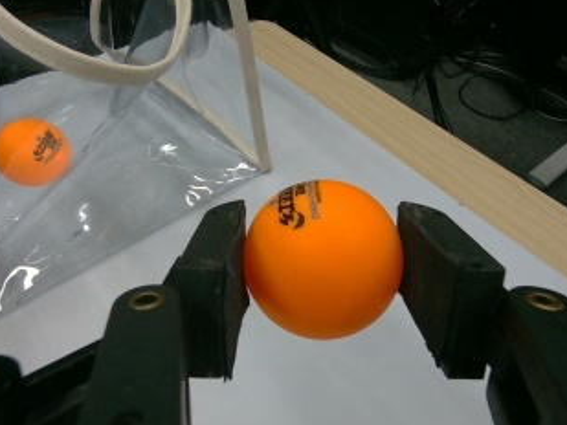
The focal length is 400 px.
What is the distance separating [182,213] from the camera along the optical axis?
1.064 feet

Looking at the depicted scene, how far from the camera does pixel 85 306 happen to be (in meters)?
0.271

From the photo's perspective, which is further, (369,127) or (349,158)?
(369,127)

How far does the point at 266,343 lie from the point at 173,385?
217 millimetres

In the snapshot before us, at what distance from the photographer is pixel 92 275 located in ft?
0.938

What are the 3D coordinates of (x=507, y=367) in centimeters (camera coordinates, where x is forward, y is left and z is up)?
(6.6, -3.8, -2.6)

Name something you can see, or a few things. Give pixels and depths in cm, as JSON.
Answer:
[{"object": "orange ping-pong ball", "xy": [323, 261], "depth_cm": 8.2}]

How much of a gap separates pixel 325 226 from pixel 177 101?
1.210 feet

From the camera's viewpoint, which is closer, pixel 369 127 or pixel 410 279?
pixel 410 279

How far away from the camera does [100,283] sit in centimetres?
28.3

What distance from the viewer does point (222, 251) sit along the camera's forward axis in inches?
3.05

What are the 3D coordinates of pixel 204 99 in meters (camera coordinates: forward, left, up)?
(0.408, 0.080, 0.115)

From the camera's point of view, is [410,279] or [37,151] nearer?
[410,279]

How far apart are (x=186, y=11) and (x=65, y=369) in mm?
171

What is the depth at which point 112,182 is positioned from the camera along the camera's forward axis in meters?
0.343

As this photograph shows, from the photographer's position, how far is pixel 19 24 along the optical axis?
0.150 metres

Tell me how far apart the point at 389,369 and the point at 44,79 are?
43.9 cm

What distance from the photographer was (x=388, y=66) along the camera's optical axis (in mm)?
1597
